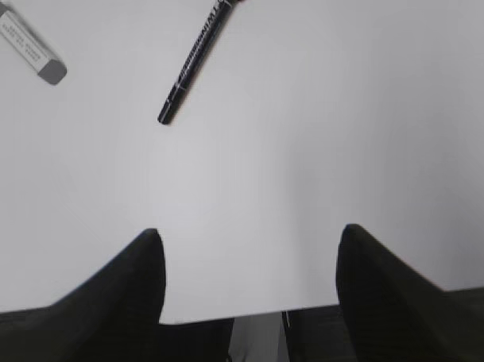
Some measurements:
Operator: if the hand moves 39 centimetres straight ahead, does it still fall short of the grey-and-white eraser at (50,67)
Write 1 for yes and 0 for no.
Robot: 0
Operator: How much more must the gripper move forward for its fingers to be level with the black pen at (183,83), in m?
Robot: 0.165 metres.
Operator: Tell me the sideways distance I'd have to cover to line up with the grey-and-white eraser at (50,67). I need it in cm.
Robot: 13.2 centimetres to the left.
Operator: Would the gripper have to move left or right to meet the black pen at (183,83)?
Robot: Left.
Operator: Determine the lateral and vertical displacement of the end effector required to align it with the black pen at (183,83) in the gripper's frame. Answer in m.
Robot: 0.043 metres to the left, 0.021 metres up.
